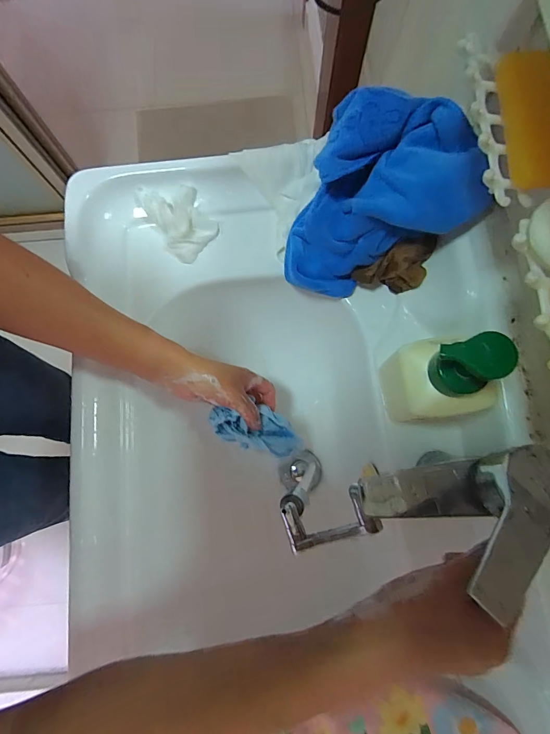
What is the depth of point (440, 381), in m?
0.292
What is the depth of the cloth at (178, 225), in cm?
47.5
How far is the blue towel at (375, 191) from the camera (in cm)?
40.9
